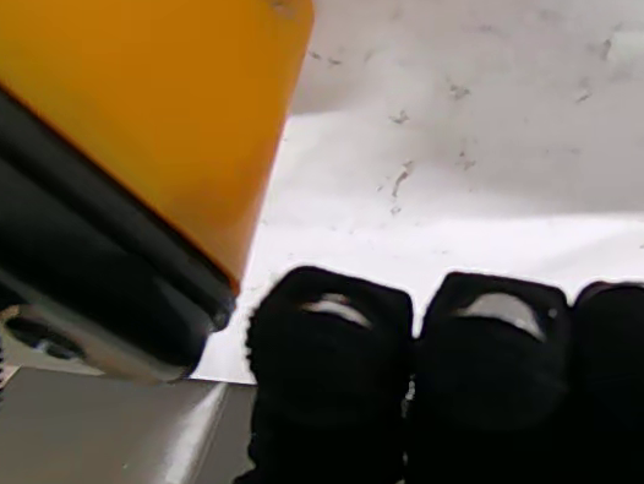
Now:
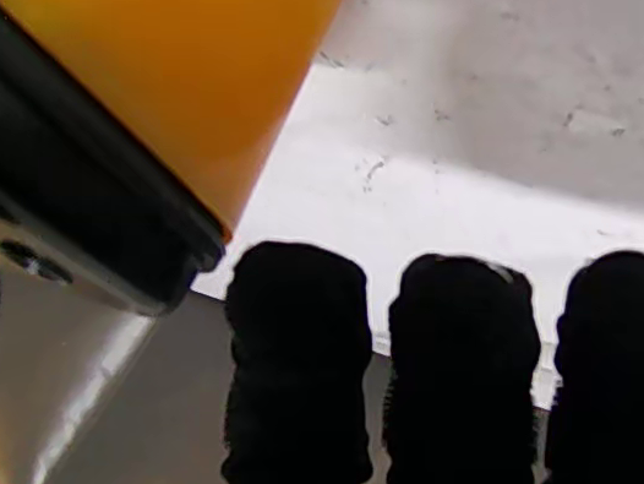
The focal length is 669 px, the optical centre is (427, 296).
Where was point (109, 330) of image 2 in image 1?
[168, 441]
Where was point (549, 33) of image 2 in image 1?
out of view
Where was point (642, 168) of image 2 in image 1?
out of view
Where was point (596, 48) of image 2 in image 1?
out of view
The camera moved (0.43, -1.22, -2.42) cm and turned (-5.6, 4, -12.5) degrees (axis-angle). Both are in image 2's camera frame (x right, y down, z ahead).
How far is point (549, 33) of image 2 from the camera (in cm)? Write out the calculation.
In image 1: out of view, so can't triangulate
Estimated depth ≈ 12.6 cm
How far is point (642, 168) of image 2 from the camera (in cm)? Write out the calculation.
In image 1: out of view, so can't triangulate
Estimated depth ≈ 15.3 cm
